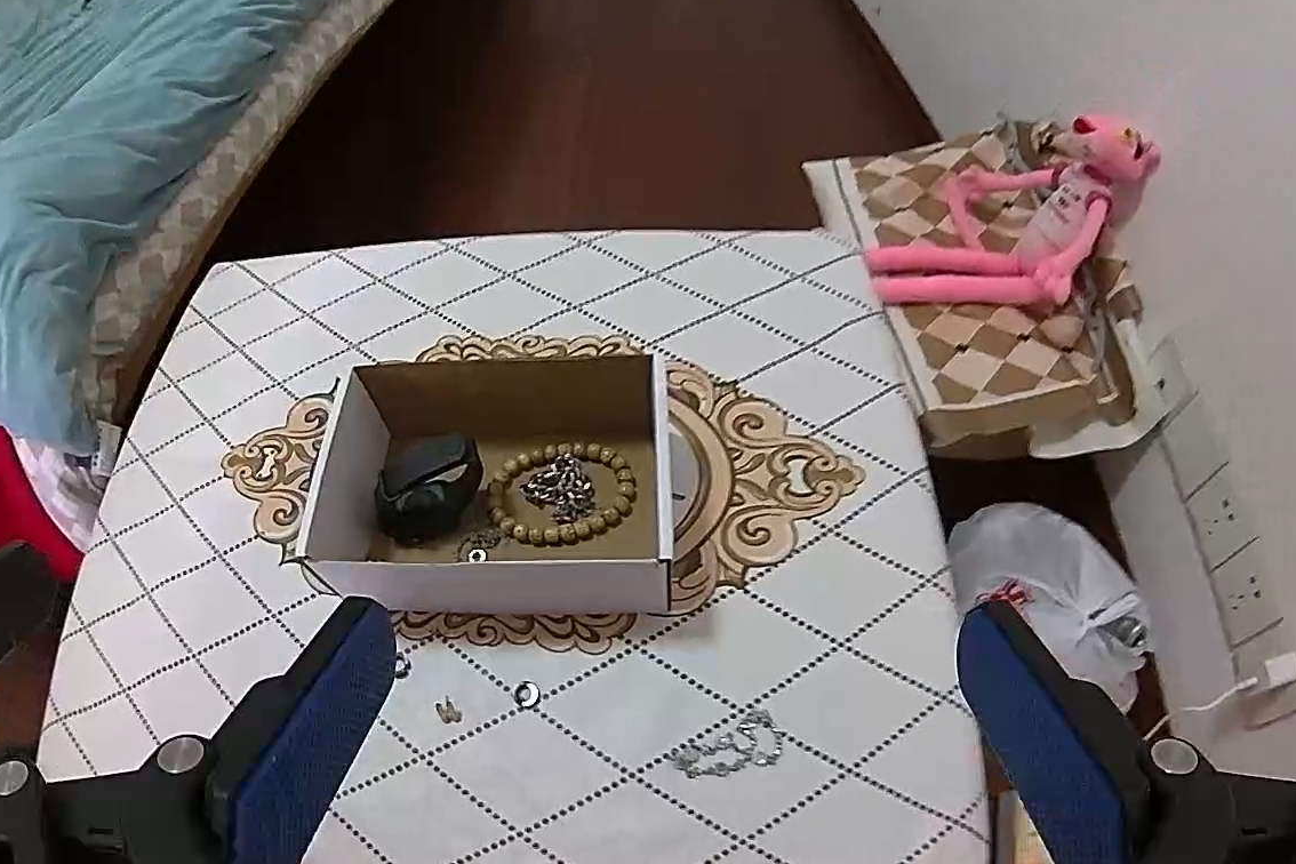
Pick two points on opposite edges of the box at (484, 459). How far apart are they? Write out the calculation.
Actual span: about 13.8 cm
Opposite edges: (484, 360), (484, 613)
Span in the image = 613 - 360 = 253 px
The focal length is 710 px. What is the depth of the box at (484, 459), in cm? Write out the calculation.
Distance from the camera = focal length * actual span / span in the image = 710 * 13.8 / 253 = 38.7 cm
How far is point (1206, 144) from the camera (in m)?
0.558
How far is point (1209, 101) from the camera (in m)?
0.535
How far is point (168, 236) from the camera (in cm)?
59.9
